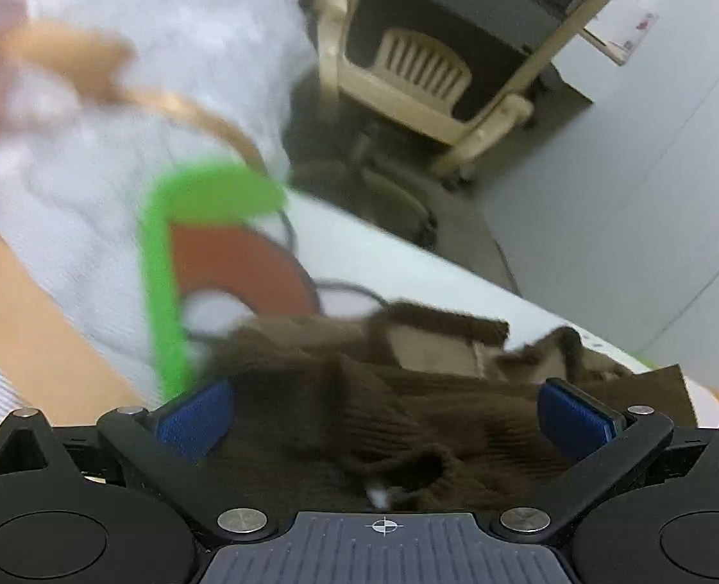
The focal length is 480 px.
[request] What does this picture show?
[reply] It shows a two-fingered gripper over a rumpled brown piece of fabric on a cluttered surface, with a chair in the background.
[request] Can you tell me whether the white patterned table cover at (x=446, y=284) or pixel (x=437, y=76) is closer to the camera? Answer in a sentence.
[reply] For the white patterned table cover at (x=446, y=284) versus pixel (x=437, y=76), closer to the camera is the white patterned table cover at (x=446, y=284).
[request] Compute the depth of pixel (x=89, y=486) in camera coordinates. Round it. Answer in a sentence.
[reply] The camera's distance to pixel (x=89, y=486) comes out to 7 cm.
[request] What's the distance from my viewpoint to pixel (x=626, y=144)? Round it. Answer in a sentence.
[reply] The image puts pixel (x=626, y=144) at a depth of 113 cm.
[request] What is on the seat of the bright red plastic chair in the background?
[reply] The chair is beige, not bright red.
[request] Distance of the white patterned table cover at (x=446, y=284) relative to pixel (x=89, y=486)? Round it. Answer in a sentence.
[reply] The distance from pixel (x=89, y=486) to the white patterned table cover at (x=446, y=284) is 24 cm.
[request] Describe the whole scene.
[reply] A gripper with blue pads on its two fingers is positioned over a crumpled dark brown ribbed fabric item on a light surface. Nearby are a bright green angular object, a reddish-brown curved shape and a white patterned covering, all somewhat blurred. In the background, a beige chair with a slatted back stands on the floor near a pale wall.
